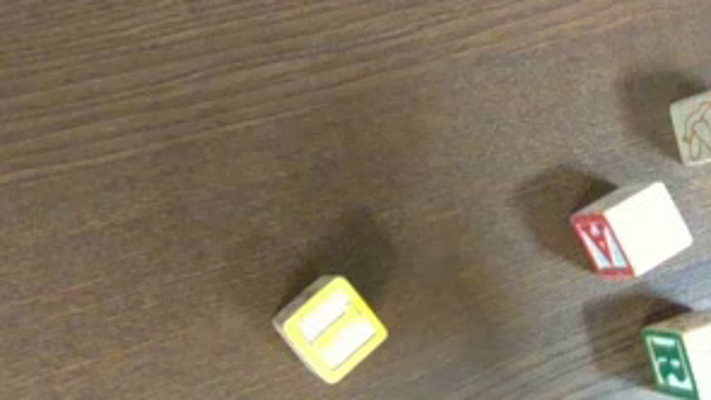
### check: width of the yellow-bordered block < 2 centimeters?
Nope

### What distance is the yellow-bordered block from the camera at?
29.2 centimeters

